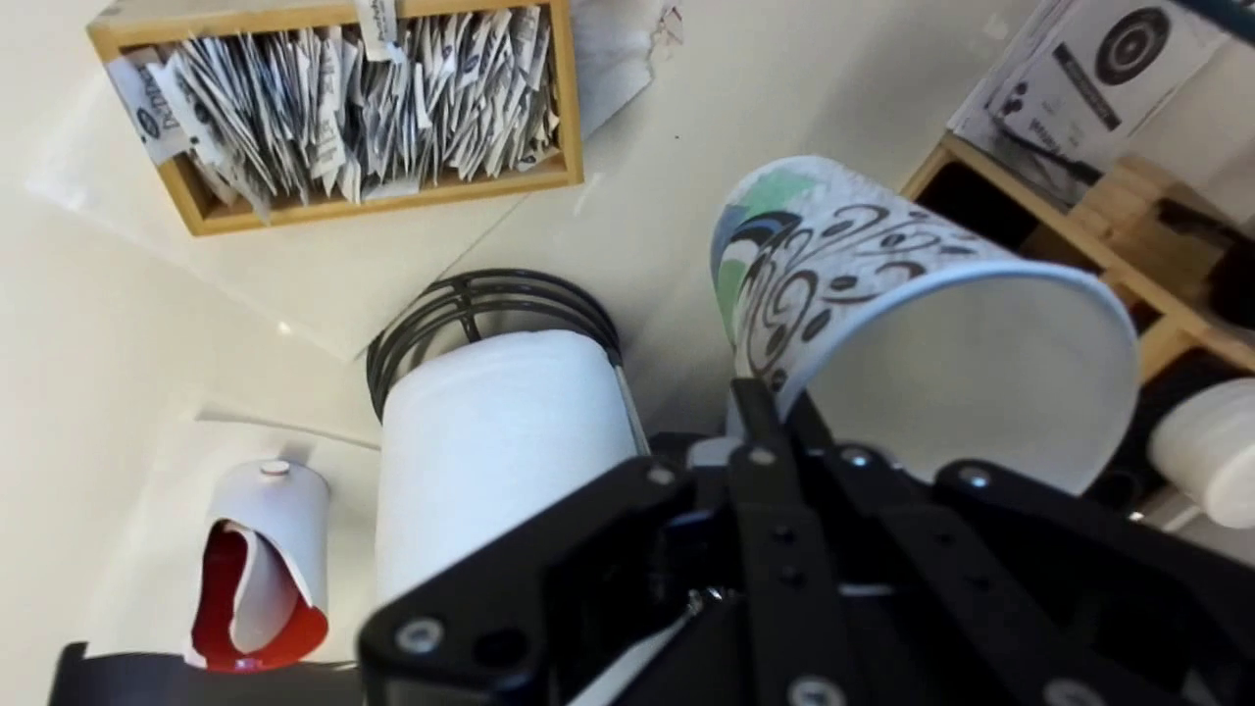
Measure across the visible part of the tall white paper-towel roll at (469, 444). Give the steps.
Physical size ≈ 14.5 cm
Edges: (379, 499), (608, 362)
Size in the image = √((608 - 379)² + (499 - 362)²) = 267 px
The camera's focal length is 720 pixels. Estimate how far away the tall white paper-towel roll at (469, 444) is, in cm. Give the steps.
Distance = focal length · physical size / size in the image = 720 · 14.5 / 267 = 39.1 cm
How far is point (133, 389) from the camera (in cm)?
43.4
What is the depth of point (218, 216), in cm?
31.5
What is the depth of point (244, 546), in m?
0.49
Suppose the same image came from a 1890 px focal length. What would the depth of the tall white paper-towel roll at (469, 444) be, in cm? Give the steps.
Distance = focal length · physical size / size in the image = 1890 · 14.5 / 267 = 102.6 cm
